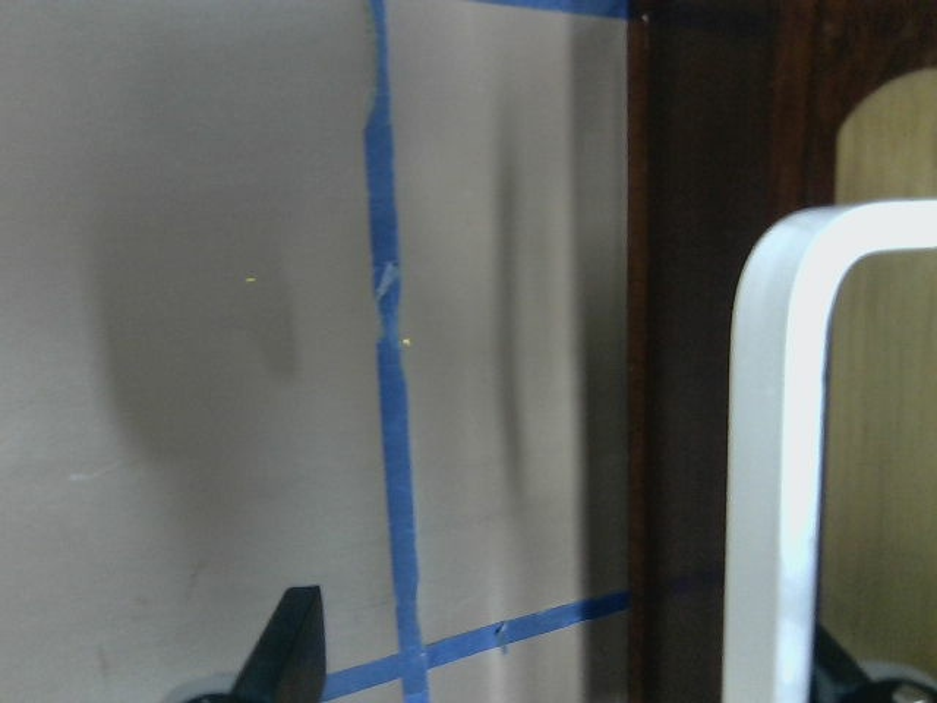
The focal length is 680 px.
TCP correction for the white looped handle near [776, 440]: right 2 inches, then up 2 inches
